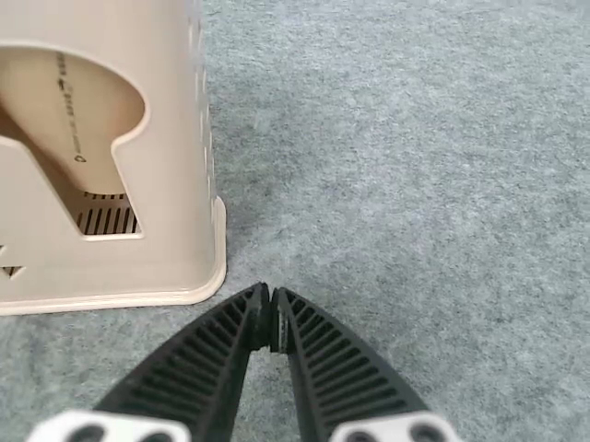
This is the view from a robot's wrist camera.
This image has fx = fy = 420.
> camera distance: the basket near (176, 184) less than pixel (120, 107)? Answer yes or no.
No
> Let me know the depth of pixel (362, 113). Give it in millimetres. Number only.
265
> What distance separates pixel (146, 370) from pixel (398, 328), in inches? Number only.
5
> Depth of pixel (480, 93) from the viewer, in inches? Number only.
11
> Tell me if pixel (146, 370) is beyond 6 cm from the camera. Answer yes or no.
Yes
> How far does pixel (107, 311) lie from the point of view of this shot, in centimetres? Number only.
19
